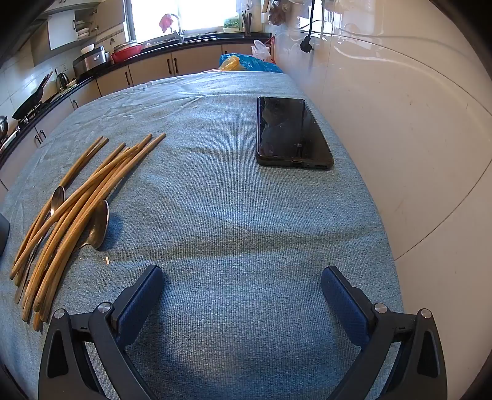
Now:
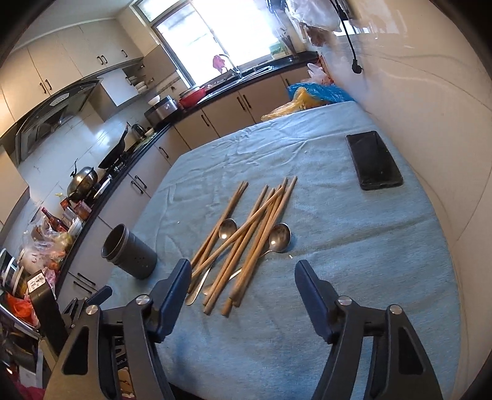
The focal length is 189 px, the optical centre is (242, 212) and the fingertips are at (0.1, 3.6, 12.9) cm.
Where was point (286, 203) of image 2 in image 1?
[133, 169]
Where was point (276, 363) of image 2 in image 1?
out of view
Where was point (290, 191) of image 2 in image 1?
[145, 153]
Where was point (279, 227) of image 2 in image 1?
[101, 206]
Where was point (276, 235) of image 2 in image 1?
[97, 218]
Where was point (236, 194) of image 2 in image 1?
[86, 152]
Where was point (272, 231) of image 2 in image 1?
[96, 211]
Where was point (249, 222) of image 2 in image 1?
[77, 194]
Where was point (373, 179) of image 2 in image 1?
[281, 152]
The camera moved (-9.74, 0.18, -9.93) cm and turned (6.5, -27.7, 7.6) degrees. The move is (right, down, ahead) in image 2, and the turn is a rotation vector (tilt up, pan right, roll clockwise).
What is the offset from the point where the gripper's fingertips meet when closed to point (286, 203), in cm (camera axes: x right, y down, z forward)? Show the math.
Same point in image 1: (133, 169)
Lens distortion: too large to triangulate
Depth ~ 30.8 cm
Right of the camera ~ 7.3 cm
Down from the camera ~ -1.6 cm
From the fingertips = (right, down, depth) - fingertips = (7.3, -1.6, 30.8) - (0.1, 3.6, 12.9) = (7.2, -5.2, 17.9) cm
Is that point where the fingertips would close? no
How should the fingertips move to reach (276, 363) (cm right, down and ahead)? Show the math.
Same point in image 1: out of view, so can't triangulate
Depth ~ 15.3 cm
Right of the camera ~ 3.7 cm
Down from the camera ~ 16.3 cm
From the fingertips = (right, down, depth) - fingertips = (3.7, 16.3, 15.3) - (0.1, 3.6, 12.9) = (3.6, 12.7, 2.4) cm
Is that point where the fingertips would close? no
